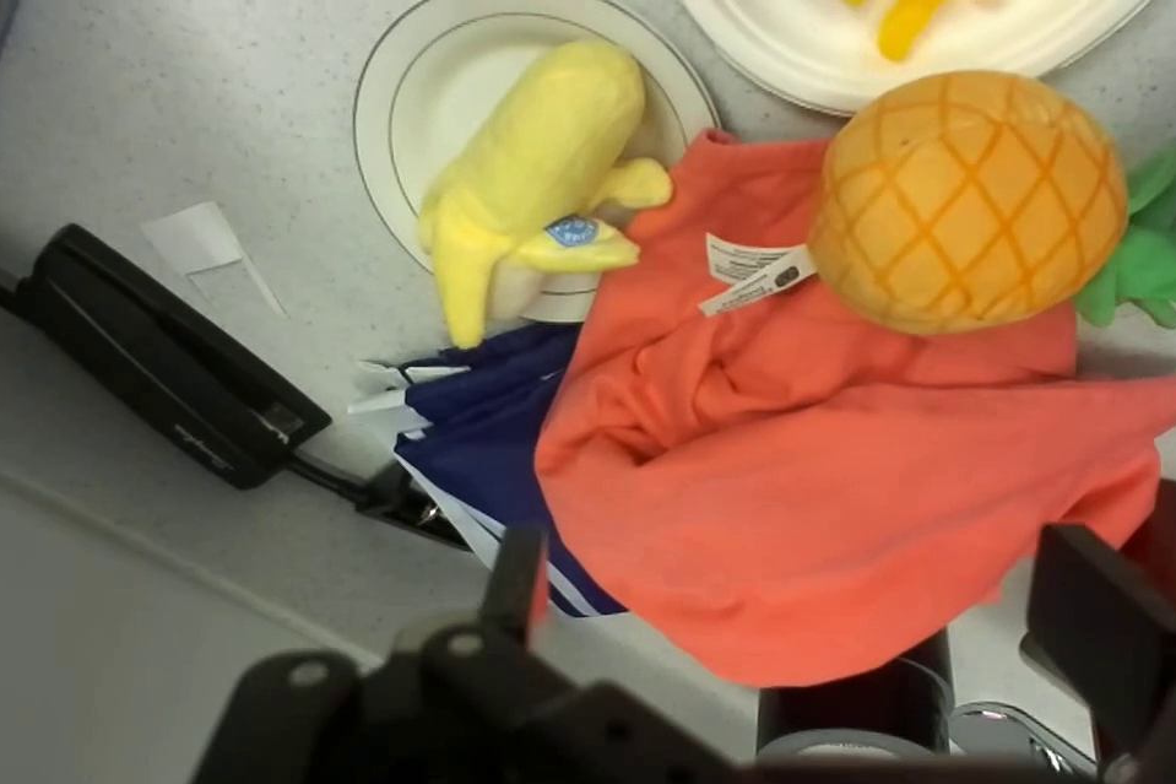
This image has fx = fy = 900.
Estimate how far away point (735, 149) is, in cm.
34.3
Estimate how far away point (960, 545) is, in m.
0.391
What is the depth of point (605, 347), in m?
0.412
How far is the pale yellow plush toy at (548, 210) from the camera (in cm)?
34.7
